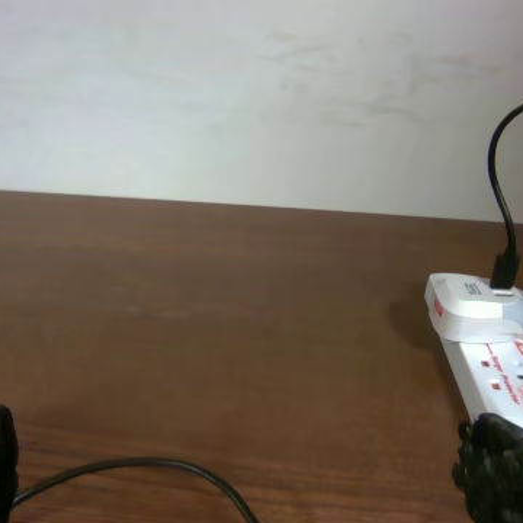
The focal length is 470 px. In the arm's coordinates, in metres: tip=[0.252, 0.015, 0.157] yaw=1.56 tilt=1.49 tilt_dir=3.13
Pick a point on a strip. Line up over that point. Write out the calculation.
Strip: pixel (513, 362)
Spot straight below the gripper: below the picture
Gap right in the picture ≈ 0.190 m
Gap up in the picture ≈ 0.188 m
Picture right, in the arm's axes = (cos(yaw), sin(yaw)) = (cos(1.56), sin(1.56)) = (0.011, 1.000)
Picture up, in the arm's axes = (-sin(yaw), cos(yaw)) = (-1.000, 0.011)
Move = gap right · picture right + gap up · picture up = 0.190 · (0.011, 1.000) + 0.188 · (-1.000, 0.011) = (-0.186, 0.192) m
New position = tip + move = (0.252, 0.015) + (-0.186, 0.192) = (0.066, 0.207) m
Length of the move = √((-0.186)² + 0.192²) = 0.267 m
Lined up before the move (within 0.02 m)? 0.267 ≥ 0.02, so no
